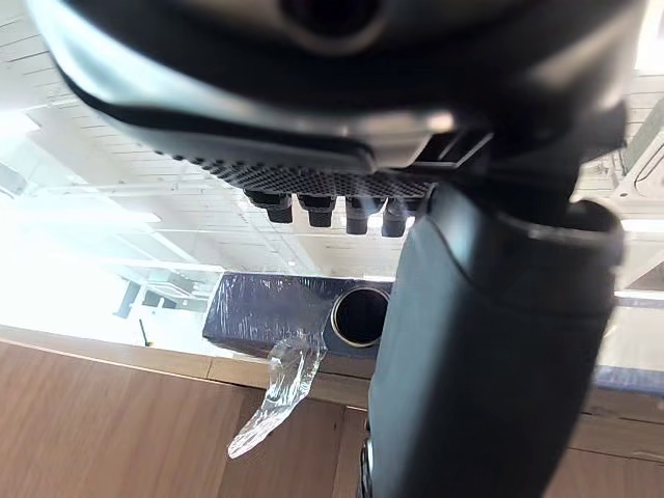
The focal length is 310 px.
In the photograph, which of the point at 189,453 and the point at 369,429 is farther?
the point at 189,453

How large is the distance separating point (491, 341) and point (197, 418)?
219 mm

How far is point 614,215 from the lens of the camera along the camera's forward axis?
45 mm

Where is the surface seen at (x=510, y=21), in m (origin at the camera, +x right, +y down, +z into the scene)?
(0.019, -0.028, 0.035)

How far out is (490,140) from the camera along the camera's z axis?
0.046 meters

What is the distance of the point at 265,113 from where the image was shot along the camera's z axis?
0.146ft

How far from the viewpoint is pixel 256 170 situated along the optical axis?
0.212ft

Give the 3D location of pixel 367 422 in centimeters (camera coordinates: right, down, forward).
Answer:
(0.6, 4.0, 7.8)

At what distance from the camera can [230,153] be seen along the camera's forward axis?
5.5cm

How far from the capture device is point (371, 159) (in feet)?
0.168

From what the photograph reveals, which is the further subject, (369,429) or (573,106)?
(369,429)

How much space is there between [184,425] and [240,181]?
0.628 ft

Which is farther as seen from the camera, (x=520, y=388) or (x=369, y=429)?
(x=369, y=429)

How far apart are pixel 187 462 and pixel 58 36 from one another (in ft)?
0.759

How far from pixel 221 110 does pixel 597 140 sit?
0.054m

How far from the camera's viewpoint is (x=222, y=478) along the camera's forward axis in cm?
21.6

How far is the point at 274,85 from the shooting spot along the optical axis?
41 millimetres

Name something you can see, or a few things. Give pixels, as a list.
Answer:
- ceiling (73, 197)
